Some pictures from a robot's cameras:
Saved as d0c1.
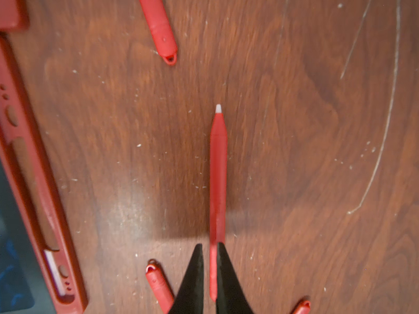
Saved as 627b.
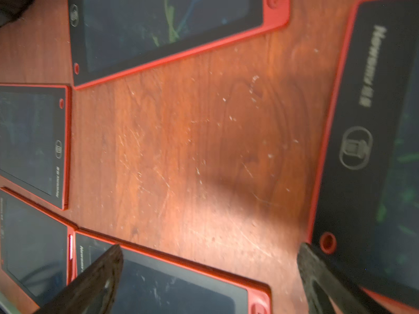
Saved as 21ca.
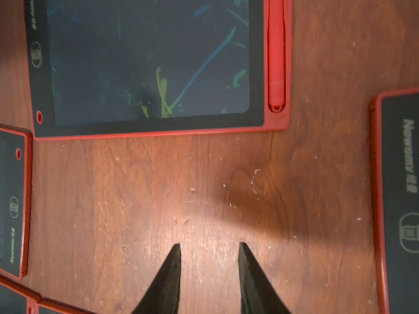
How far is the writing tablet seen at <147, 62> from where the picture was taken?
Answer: 130 millimeters
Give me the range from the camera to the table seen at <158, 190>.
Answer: 137 millimeters
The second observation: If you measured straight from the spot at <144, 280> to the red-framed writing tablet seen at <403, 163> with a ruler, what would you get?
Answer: 203 millimeters
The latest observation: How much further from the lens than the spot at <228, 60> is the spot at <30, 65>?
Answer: 45 millimeters
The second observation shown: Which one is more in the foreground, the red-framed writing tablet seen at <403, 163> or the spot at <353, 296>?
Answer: the spot at <353, 296>
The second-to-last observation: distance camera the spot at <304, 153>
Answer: 104 millimeters
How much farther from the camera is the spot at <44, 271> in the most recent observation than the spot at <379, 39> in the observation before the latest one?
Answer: 91 millimeters
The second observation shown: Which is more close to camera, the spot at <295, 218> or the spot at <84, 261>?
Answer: the spot at <295, 218>
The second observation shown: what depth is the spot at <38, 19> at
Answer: 221 millimeters
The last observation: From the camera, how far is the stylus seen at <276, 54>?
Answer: 107 millimeters
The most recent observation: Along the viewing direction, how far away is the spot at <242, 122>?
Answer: 116 millimeters
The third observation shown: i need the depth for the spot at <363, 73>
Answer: 98 millimeters
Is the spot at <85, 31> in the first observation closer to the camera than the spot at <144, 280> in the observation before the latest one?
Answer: yep
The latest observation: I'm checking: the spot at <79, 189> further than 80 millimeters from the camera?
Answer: yep
